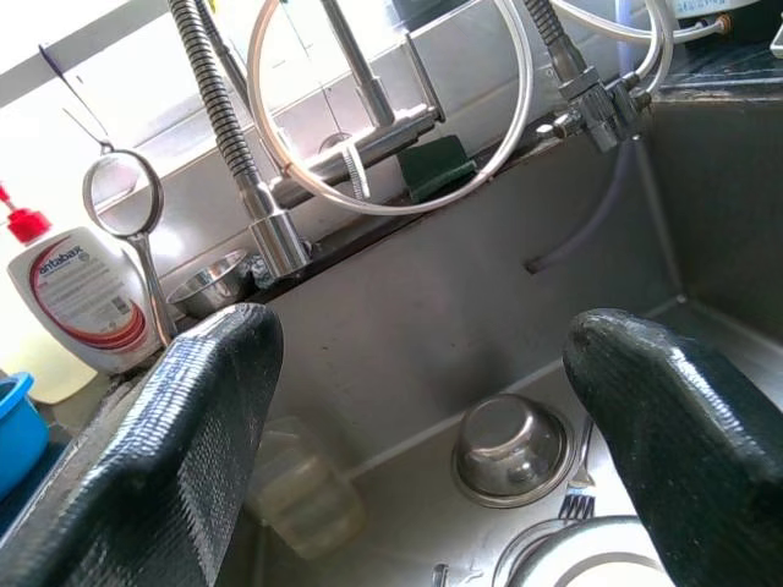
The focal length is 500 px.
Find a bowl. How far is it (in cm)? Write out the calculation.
Position in the image: (222, 284)
Opposite edges: (175, 306), (245, 271)
Size in the image = sqrt((245 - 175)**2 + (306 - 271)**2) = 78 px
True size ~ 7.1 cm
Distance = focal length * true size / size in the image = 500 * 7.1 / 78 = 45.5 cm
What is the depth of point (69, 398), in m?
0.468
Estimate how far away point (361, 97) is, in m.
0.427
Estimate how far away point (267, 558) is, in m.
0.477
